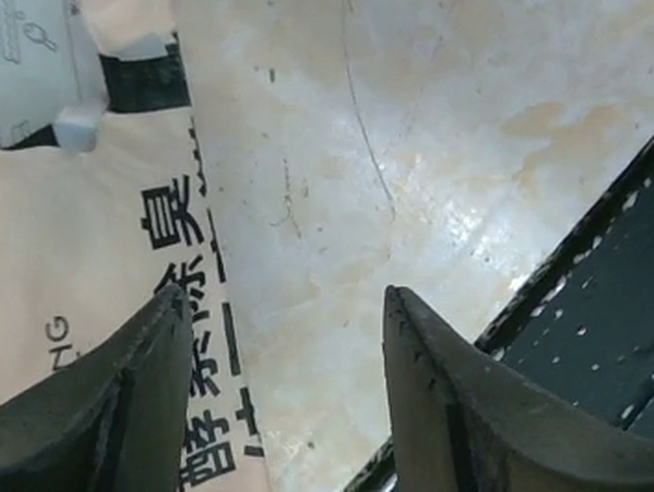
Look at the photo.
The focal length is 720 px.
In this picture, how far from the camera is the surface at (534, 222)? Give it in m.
The estimated depth of the surface at (534, 222) from the camera is 0.309 m.
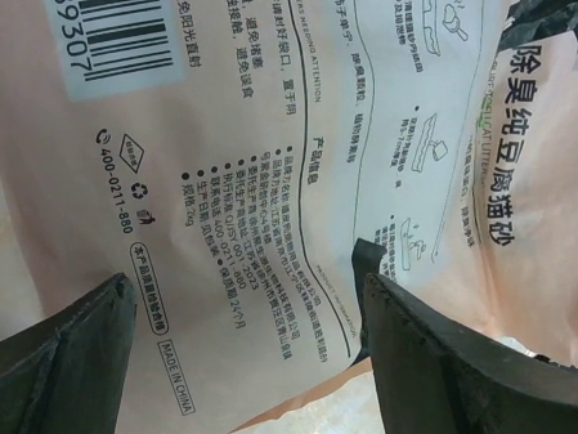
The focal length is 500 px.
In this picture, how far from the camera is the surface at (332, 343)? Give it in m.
The estimated depth of the surface at (332, 343) from the camera is 0.177 m.
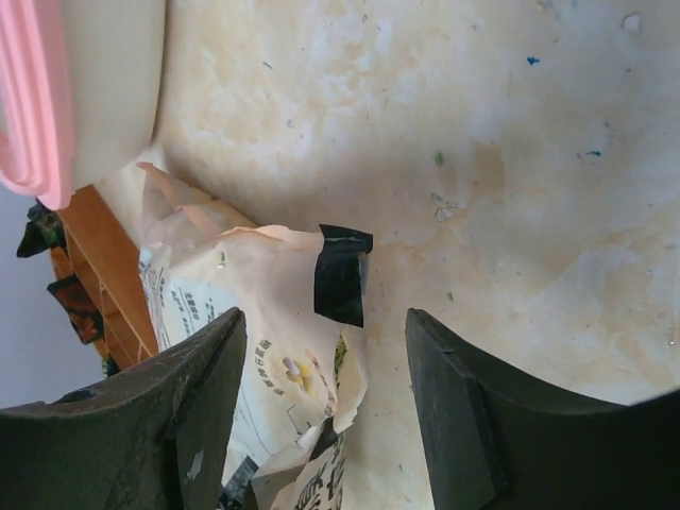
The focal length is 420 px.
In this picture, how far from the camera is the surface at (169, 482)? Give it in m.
The estimated depth of the surface at (169, 482) from the camera is 0.076 m.
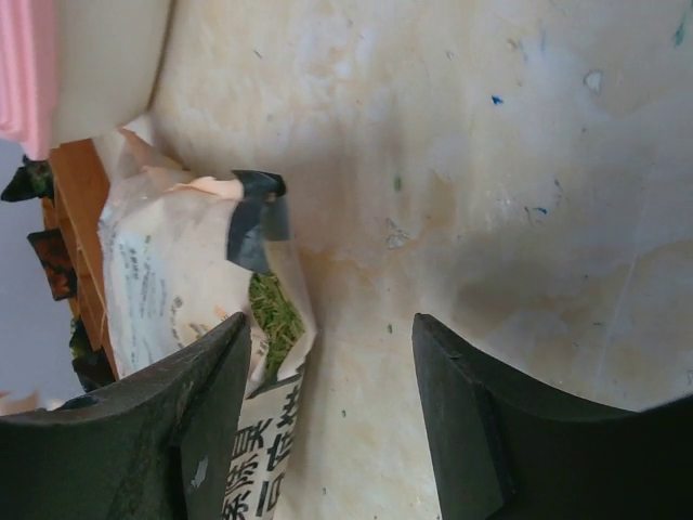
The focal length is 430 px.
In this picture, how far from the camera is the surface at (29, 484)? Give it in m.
The estimated depth of the surface at (29, 484) from the camera is 0.045 m.
